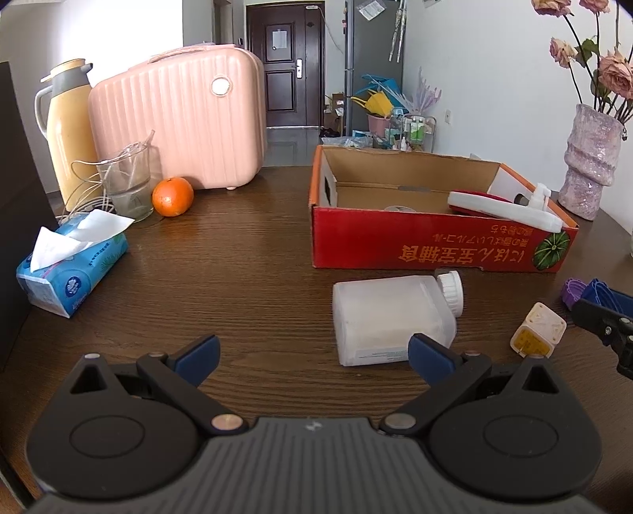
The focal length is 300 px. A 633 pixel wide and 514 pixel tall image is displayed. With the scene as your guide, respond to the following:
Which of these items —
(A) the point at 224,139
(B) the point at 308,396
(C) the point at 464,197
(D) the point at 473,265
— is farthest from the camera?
(A) the point at 224,139

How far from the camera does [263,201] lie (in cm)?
43.4

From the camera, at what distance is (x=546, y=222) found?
0.197 metres

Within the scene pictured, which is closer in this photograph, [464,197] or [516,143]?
[464,197]

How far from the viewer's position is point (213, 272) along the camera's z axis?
0.986 ft

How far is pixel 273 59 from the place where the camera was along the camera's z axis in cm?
366.3

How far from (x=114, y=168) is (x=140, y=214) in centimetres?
8.6

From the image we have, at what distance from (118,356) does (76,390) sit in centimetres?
18.3

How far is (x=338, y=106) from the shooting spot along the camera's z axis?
346.2 centimetres

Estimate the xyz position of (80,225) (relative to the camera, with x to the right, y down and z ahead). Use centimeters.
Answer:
(-29.4, -4.7, 28.3)

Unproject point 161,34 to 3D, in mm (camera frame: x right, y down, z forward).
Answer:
(-1329, -1992, 1718)

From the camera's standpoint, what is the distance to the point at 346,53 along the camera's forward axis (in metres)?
2.317

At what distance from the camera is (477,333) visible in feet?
0.753

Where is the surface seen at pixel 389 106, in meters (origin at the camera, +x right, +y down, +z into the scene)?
(0.636, -1.333, 2.202)

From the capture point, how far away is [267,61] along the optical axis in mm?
3687

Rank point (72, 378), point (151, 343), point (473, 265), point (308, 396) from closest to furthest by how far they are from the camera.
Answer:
point (72, 378) < point (308, 396) < point (151, 343) < point (473, 265)

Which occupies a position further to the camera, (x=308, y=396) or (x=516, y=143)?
(x=516, y=143)

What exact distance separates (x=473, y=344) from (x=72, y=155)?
67.2cm

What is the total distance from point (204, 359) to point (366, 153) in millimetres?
413

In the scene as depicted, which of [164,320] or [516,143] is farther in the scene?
[516,143]

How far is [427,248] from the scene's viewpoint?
0.918ft

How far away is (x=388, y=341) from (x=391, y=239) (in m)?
0.116

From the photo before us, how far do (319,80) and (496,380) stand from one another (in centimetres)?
471.5
